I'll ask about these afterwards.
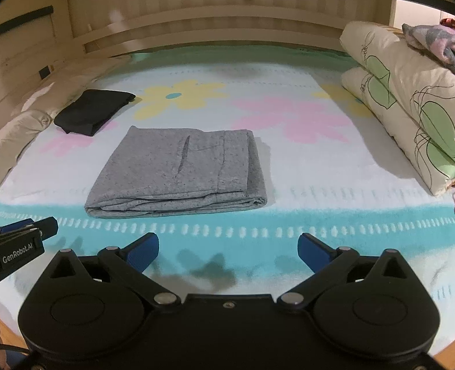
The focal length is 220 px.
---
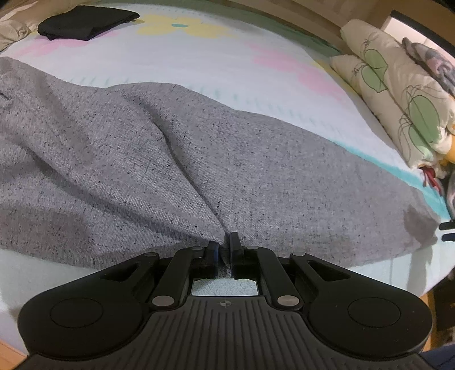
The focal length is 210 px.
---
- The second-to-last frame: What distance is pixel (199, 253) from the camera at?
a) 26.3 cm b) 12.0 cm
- a
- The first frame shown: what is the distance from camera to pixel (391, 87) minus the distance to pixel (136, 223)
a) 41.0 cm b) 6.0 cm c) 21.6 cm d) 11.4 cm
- b
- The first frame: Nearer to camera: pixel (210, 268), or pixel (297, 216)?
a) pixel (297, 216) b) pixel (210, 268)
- b
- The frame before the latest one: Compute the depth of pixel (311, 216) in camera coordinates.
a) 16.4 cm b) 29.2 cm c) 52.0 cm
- b
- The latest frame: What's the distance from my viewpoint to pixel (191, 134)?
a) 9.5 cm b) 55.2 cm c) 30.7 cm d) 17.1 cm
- d
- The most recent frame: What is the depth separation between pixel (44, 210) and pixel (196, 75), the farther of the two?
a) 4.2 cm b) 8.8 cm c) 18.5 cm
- c
